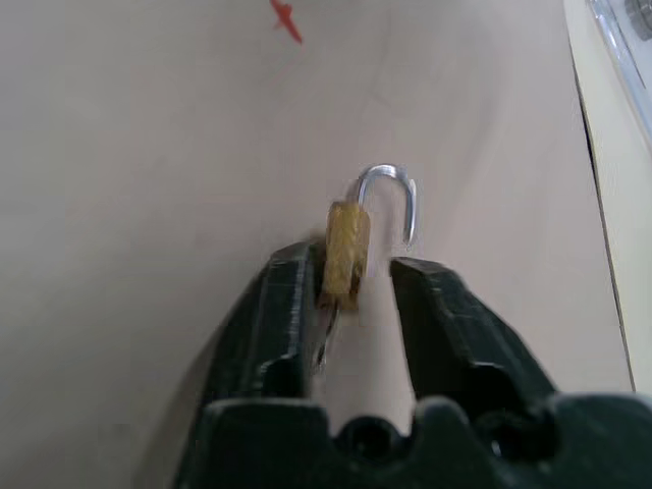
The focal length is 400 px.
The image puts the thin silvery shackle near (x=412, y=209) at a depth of 0.13 metres.
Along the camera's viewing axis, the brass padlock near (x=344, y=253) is 0.10 metres out.
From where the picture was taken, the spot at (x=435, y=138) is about 0.15 metres away.
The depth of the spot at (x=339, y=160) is 0.12 metres.
